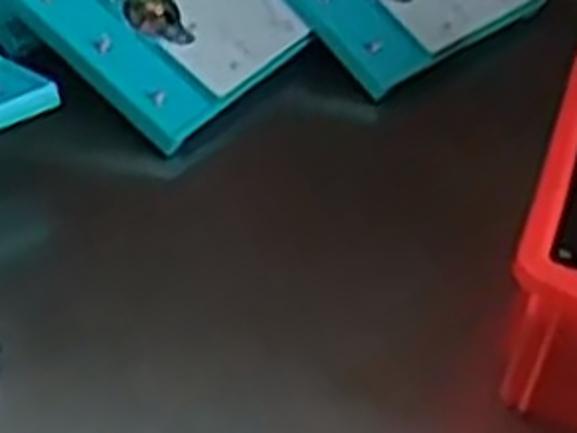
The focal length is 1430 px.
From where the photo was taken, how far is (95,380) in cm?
44.7

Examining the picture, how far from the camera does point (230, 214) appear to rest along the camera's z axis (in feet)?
1.728

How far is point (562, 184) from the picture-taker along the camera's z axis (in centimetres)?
45.9

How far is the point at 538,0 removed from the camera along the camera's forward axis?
2.084ft

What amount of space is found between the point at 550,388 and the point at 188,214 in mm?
147

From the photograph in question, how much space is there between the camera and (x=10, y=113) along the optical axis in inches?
19.41

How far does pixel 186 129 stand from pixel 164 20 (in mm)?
51

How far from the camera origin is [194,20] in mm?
567

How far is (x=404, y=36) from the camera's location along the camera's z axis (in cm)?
59.4

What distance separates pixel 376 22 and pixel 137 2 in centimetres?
10.0

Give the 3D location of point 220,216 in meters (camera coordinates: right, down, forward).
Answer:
(-0.025, 0.000, 0.526)

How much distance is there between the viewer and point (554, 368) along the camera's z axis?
0.446 meters

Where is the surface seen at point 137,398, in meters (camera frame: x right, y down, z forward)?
(-0.047, 0.057, 0.444)

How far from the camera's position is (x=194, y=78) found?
1.807 ft

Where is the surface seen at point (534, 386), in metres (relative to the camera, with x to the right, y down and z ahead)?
(0.075, 0.052, 0.451)
